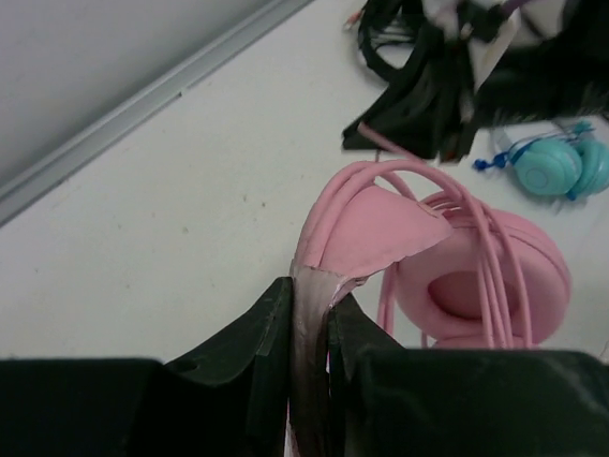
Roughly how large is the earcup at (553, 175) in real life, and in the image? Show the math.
Real span ≈ 8.9 cm
Opposite edges: (532, 143), (565, 193)
Span in pixels = √((565 - 532)² + (193 - 143)²) = 60 px
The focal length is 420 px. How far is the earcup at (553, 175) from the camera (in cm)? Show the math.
Distance = focal length × real span / span in pixels = 420 × 8.9 / 60 = 62.3 cm
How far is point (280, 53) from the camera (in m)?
0.675
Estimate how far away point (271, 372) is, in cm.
8.8
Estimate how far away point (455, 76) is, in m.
0.270
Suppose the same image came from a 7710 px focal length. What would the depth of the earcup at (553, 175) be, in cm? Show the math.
Distance = focal length × real span / span in pixels = 7710 × 8.9 / 60 = 1143.7 cm
